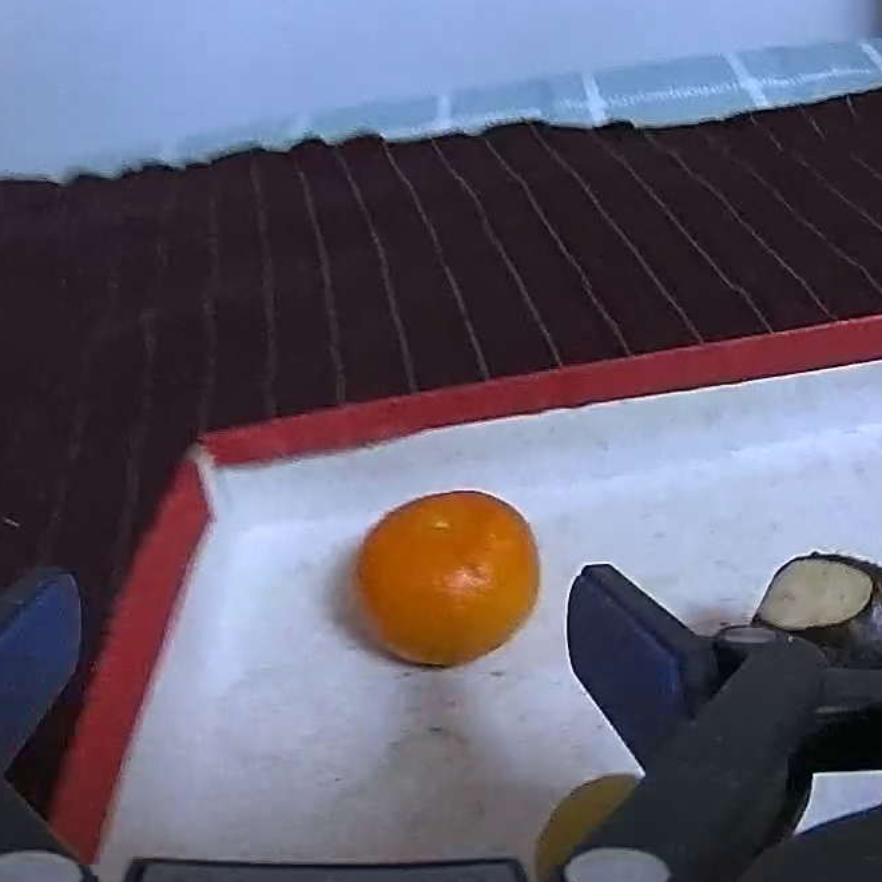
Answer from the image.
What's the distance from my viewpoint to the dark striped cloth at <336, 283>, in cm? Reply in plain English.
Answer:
Relative to the camera, the dark striped cloth at <336, 283> sits at a depth of 41.4cm.
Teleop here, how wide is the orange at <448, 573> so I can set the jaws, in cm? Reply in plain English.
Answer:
The true width of the orange at <448, 573> is 4.4cm.
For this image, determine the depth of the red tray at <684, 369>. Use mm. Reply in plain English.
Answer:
In camera coordinates, the red tray at <684, 369> has a depth of 258mm.
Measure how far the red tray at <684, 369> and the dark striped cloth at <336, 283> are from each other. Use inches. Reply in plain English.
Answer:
The estimated distance from the dark striped cloth at <336, 283> to the red tray at <684, 369> is 7.2in.
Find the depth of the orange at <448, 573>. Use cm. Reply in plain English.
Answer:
From where the picture was taken, the orange at <448, 573> is about 21.8cm away.
